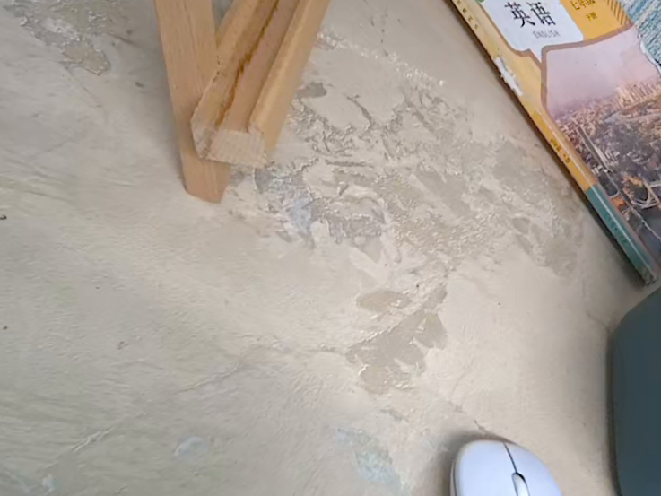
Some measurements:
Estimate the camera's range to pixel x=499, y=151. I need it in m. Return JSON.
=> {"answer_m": 0.374}
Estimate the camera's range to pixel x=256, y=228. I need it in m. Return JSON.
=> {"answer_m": 0.273}
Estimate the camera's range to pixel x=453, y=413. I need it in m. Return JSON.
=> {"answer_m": 0.262}
